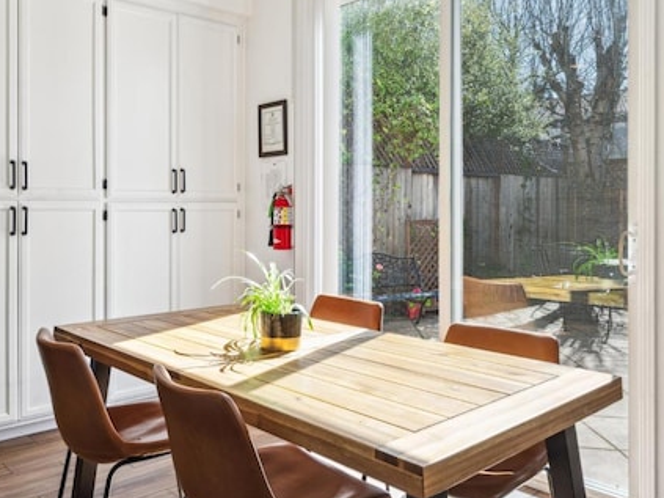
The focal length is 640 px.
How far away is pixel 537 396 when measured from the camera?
4.89 ft

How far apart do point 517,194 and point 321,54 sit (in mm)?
1514

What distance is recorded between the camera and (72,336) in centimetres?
228

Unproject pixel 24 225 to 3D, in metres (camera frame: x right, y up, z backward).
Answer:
(-1.59, 0.12, -3.30)

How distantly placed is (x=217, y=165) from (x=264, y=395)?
2769 millimetres

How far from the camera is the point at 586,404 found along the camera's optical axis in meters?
1.50

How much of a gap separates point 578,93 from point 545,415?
166 cm

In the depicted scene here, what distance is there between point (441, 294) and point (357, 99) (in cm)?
126

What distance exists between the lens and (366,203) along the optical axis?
3622mm

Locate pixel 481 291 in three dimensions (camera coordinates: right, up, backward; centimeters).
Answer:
(70, -20, -299)

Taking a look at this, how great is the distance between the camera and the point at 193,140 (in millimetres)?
3956

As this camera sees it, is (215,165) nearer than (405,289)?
No

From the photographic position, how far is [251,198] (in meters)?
4.19

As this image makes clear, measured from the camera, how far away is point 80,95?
3.47 meters

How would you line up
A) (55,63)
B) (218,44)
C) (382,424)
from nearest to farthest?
(382,424) < (55,63) < (218,44)

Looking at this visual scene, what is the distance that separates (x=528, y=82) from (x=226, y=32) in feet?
6.98

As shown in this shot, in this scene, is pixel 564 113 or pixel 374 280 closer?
pixel 564 113

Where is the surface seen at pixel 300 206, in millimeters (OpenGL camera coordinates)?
(-185, 251, -3763)

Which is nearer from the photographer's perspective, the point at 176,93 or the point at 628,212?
the point at 628,212

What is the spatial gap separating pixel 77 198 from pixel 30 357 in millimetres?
865

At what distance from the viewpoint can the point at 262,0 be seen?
406 centimetres

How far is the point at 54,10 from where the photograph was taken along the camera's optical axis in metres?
3.34

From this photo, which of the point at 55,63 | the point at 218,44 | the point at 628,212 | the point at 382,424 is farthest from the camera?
the point at 218,44
